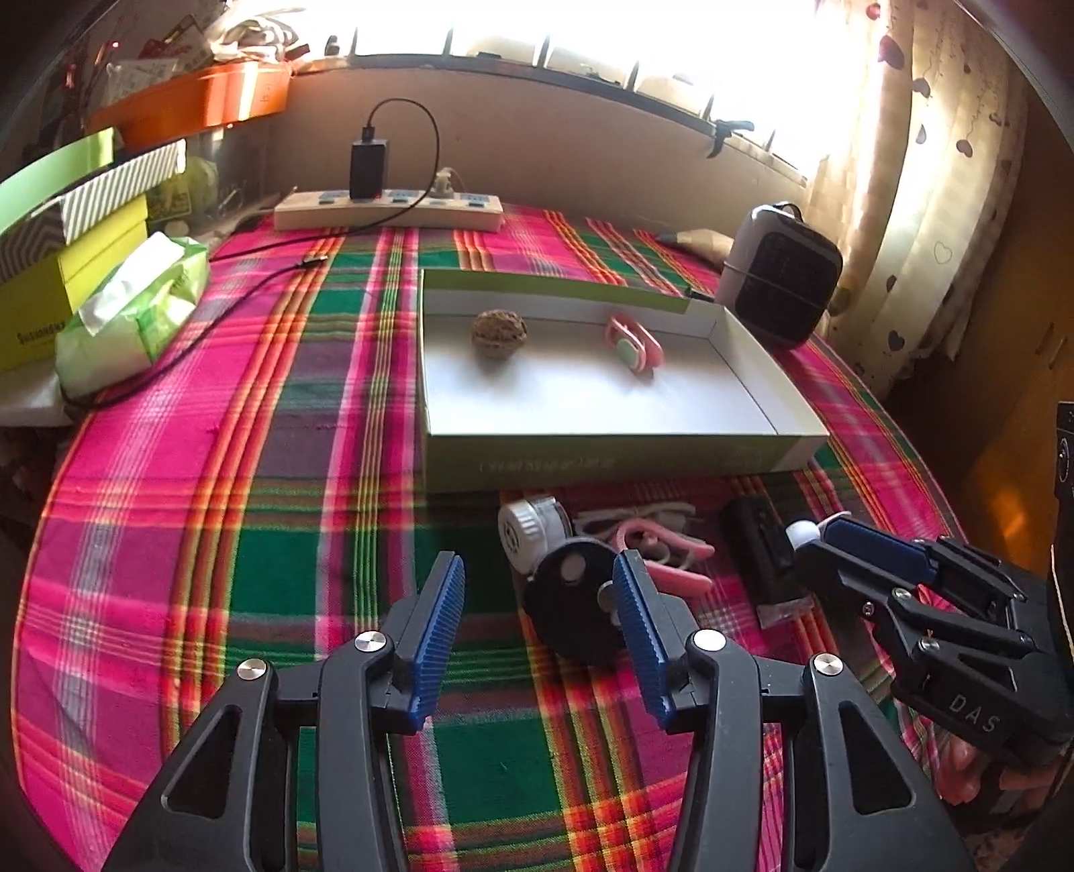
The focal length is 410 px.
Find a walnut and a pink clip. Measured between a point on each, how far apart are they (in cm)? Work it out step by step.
Walnut: at (497, 334), depth ≈ 22.3 cm
Pink clip: at (639, 349), depth ≈ 25.8 cm
Gap across the image ≈ 8.9 cm
Depth gap = 25.8 − 22.3 = 3.5 cm
Total distance = √(gap across the image² + depth gap²) = √(8.9² + 3.5²) = 9.6 cm
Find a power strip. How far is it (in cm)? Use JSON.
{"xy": [307, 210], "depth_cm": 33.2}
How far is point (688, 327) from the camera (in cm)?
31.3
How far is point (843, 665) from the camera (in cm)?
6.0
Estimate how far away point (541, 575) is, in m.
0.135
